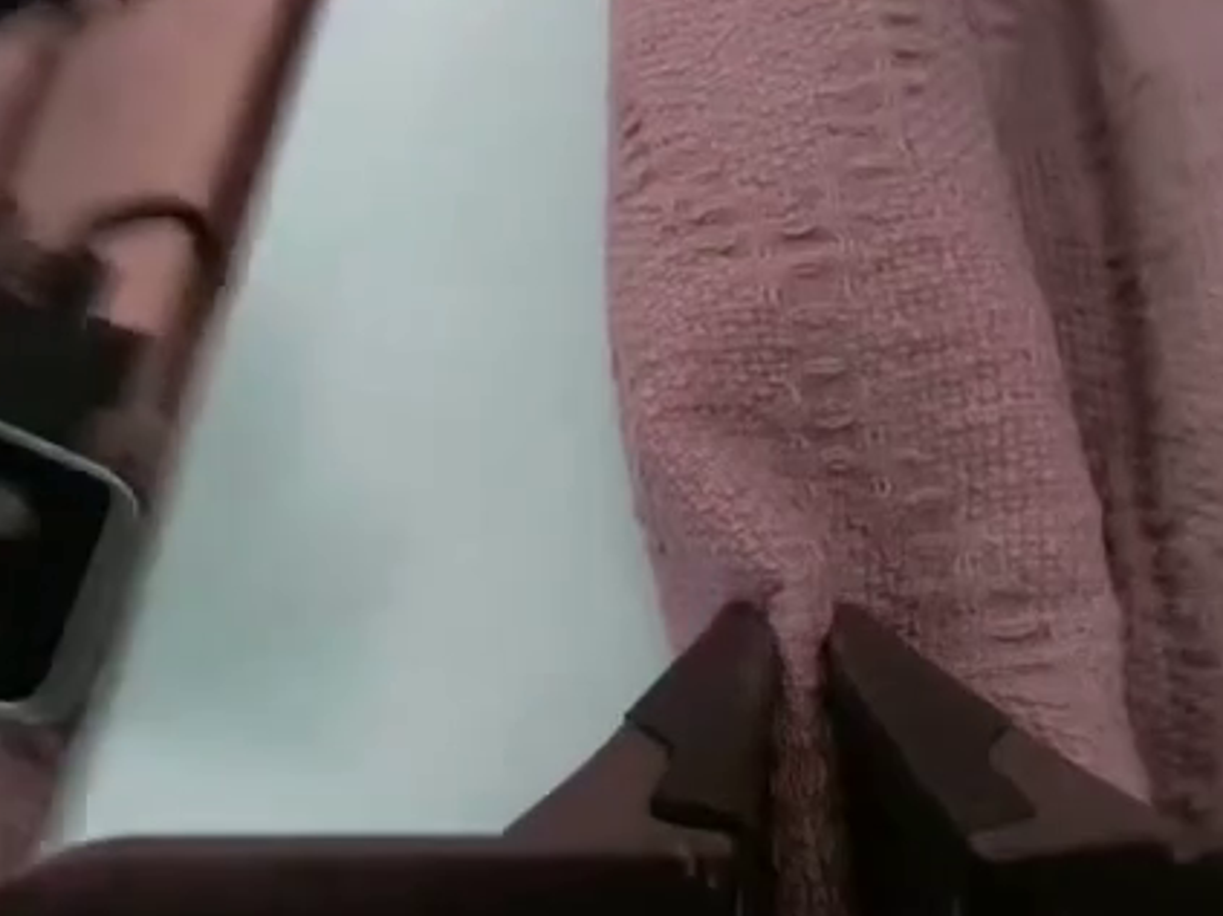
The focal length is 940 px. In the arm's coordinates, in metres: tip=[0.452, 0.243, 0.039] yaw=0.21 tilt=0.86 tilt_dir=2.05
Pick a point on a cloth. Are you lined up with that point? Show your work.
Cloth: at (1114, 241)
Going straight down, the gripper lands at: (782, 645)
Gap right in the image ≈ 0.049 m
Gap up in the image ≈ 0.064 m
Image right, in the arm's axes = (cos(yaw), sin(yaw)) = (cos(0.21), sin(0.21)) = (0.978, 0.208)
Image up, in the arm's axes = (-sin(yaw), cos(yaw)) = (-0.208, 0.978)
Move = gap right × image right + gap up × image up = 0.049 × (0.978, 0.208) + 0.064 × (-0.208, 0.978) = (0.035, 0.073) m
Goal = tip + move = (0.452, 0.243) + (0.035, 0.073) = (0.487, 0.316) m
Length of the move = √(0.035² + 0.073²) = 0.081 m
Lined up (within 0.02 m)? 0.081 ≥ 0.02, so no
